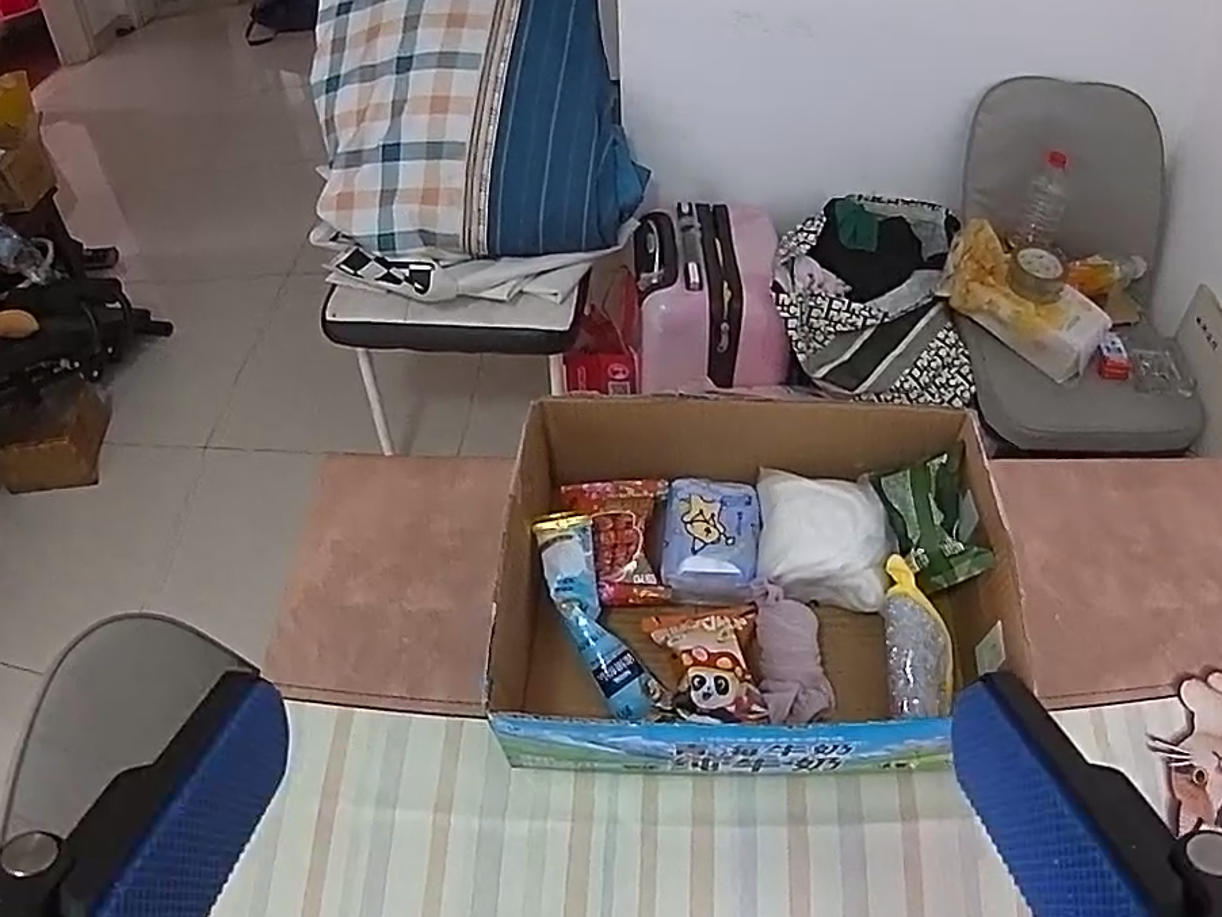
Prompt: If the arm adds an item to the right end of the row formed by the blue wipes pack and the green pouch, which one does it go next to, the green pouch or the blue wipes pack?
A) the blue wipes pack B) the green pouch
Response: B

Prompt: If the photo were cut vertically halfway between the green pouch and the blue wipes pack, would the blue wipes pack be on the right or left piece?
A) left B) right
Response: A

